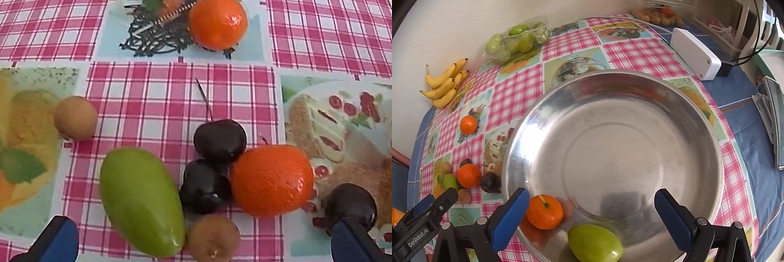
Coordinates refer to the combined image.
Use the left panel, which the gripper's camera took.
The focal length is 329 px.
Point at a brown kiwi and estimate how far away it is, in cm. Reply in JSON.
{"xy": [212, 238], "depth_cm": 14.5}
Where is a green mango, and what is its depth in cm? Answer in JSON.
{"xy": [141, 201], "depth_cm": 14.2}
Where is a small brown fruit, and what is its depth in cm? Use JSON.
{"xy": [75, 118], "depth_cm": 17.1}
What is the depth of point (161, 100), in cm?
20.1
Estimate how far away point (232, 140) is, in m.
0.169
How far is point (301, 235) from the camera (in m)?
0.168
